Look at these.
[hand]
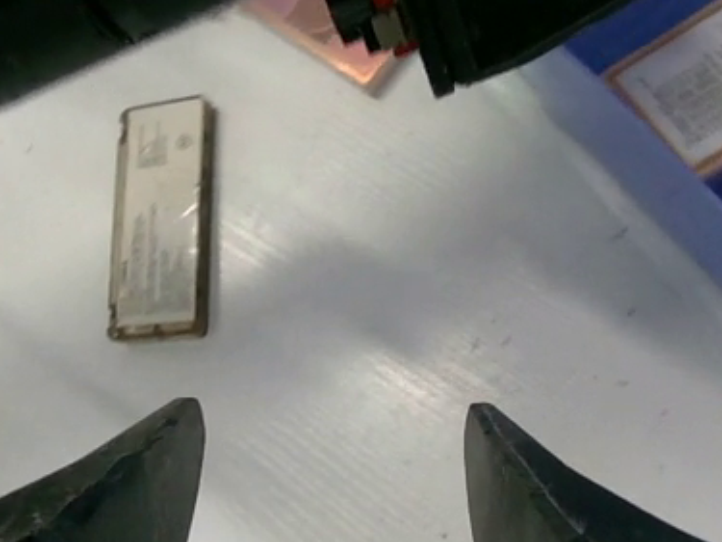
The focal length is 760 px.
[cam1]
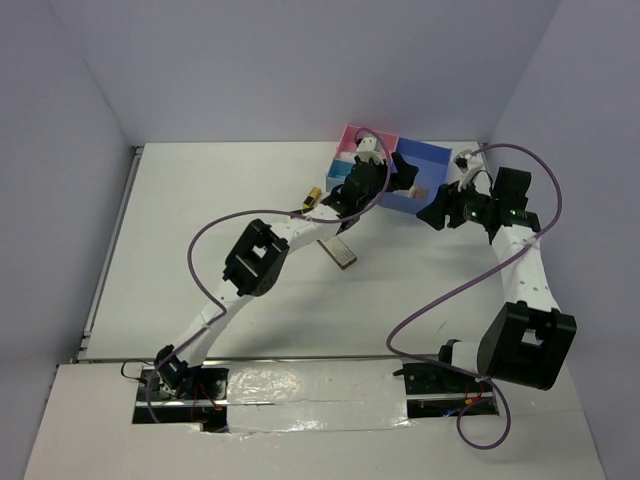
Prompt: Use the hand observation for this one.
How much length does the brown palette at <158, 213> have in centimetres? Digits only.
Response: 12.8

